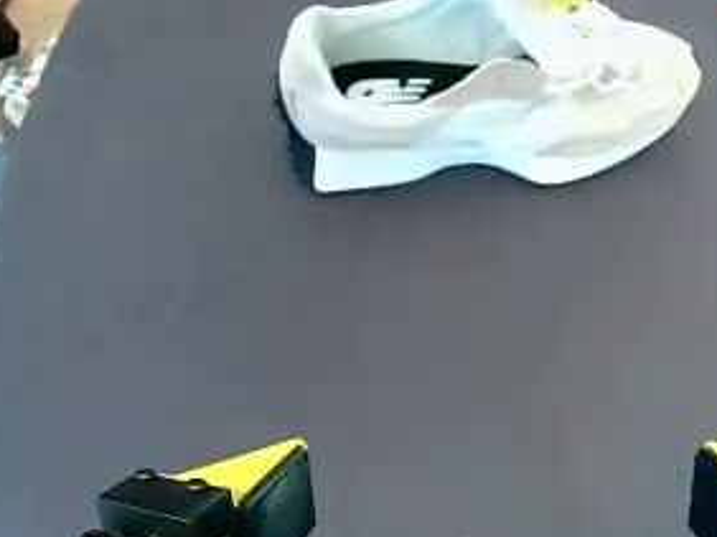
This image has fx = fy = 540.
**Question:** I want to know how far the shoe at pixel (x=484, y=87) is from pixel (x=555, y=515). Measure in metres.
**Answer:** Around 0.261 m.

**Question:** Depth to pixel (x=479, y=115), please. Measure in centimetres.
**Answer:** Around 28.6 cm.

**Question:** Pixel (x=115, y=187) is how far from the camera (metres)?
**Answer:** Around 0.392 m.

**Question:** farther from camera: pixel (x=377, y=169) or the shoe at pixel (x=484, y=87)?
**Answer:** Pixel (x=377, y=169).

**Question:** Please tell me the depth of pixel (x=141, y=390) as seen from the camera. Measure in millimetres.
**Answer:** Around 351 mm.

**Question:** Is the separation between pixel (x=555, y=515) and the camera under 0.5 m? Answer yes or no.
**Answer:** Yes.

